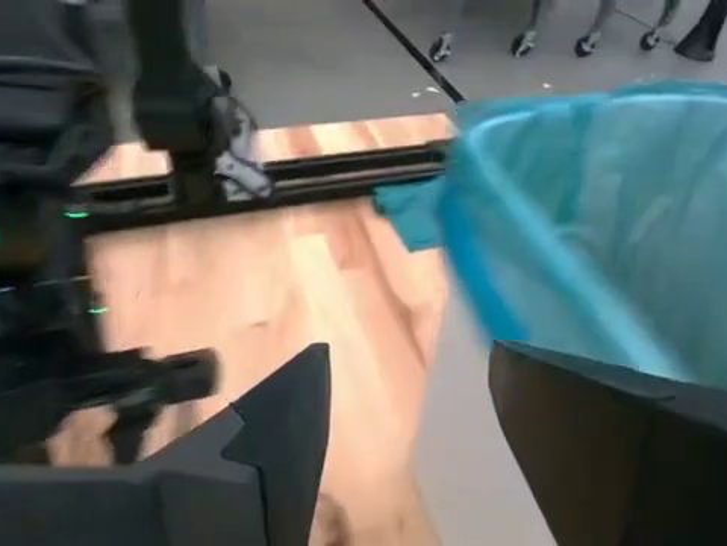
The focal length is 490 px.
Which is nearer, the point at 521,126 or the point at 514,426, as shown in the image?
the point at 514,426

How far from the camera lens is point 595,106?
0.779ft

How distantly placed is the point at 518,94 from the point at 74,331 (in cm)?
267.5

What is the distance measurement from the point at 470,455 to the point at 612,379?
22.7 cm

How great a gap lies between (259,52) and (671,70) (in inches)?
95.52

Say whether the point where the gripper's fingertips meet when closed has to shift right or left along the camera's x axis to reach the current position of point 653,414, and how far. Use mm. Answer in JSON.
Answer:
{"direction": "right", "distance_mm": 23}

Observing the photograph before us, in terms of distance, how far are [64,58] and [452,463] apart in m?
0.322

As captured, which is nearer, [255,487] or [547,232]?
[255,487]

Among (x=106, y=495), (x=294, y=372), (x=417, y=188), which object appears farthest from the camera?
(x=417, y=188)

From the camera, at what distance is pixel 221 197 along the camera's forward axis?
1.893 feet

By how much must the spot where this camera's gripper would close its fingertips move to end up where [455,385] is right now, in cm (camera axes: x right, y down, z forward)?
(4.2, 4.5, 17.0)

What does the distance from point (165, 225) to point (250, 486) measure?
558 mm

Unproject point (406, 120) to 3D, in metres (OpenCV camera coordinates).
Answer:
(0.068, -0.240, 0.776)

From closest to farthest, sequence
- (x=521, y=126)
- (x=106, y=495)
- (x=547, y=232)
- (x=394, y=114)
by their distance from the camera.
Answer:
(x=106, y=495)
(x=547, y=232)
(x=521, y=126)
(x=394, y=114)

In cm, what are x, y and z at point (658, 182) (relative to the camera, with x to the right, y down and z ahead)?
(15.9, -4.9, 26.4)

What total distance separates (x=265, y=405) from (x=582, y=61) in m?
3.387

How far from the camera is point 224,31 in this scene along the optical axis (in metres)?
2.780

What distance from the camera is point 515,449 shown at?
0.092m

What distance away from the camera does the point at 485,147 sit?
0.208m

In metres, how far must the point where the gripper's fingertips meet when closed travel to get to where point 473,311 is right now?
0.075

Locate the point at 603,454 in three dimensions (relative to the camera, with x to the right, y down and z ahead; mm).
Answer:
(31, 24, 63)

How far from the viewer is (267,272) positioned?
1.745 feet

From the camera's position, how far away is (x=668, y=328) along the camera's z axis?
0.271 m

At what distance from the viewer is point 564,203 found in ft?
0.838

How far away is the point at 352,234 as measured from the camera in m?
0.583

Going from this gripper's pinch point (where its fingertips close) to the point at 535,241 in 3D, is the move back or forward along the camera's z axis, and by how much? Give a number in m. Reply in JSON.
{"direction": "forward", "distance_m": 0.052}

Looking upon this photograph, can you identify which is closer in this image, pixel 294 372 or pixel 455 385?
pixel 294 372
